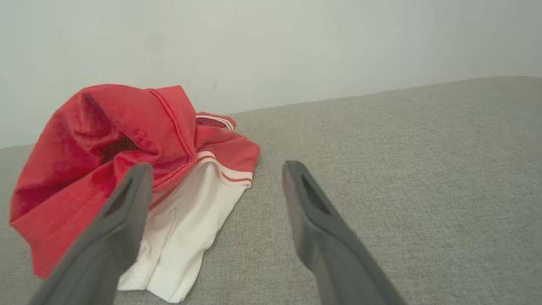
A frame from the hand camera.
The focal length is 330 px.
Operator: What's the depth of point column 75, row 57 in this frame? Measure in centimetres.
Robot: About 59.8 cm.
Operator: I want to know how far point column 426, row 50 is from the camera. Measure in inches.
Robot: Around 23.6 in.
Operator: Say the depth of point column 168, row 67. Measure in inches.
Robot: I'd estimate 24.0 in.
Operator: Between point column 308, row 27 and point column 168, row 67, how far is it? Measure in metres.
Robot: Straight line: 0.264 m.
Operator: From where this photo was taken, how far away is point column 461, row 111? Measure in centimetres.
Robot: That's 38.7 cm.
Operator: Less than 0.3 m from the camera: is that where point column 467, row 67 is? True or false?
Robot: false
